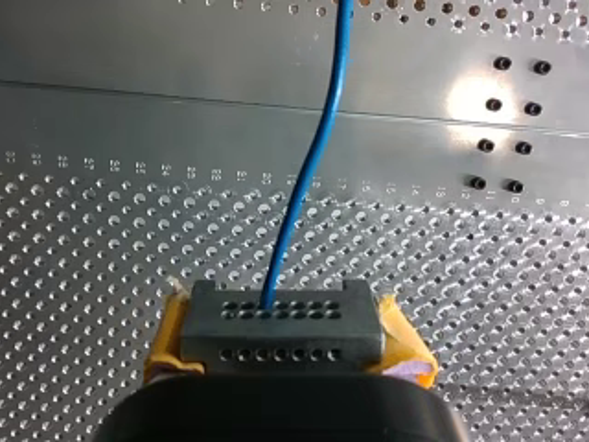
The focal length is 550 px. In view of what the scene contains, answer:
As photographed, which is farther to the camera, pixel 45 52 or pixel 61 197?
pixel 61 197

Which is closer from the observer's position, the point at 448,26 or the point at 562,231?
the point at 448,26

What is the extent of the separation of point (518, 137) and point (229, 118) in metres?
0.224

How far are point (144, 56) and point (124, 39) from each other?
0.018 metres

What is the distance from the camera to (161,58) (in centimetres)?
41.1

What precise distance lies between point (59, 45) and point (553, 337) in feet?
1.532

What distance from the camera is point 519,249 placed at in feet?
1.531

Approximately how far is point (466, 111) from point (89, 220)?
309mm

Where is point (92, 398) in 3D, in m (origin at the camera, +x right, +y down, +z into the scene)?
(-0.181, 0.159, 0.488)

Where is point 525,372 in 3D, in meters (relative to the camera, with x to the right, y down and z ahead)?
(0.205, 0.135, 0.500)

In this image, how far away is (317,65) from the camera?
1.371 ft

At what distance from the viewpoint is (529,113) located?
1.425ft

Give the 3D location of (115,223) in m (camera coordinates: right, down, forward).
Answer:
(-0.146, 0.002, 0.447)

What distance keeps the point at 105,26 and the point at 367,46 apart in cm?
19.2

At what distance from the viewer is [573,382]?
1.655ft

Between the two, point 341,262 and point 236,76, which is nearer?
point 236,76

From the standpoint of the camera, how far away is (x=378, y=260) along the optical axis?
18.31 inches

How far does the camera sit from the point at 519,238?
0.465 meters

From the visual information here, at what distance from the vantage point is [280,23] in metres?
0.409

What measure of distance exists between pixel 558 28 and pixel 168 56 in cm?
28.6

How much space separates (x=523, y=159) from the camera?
17.52 inches
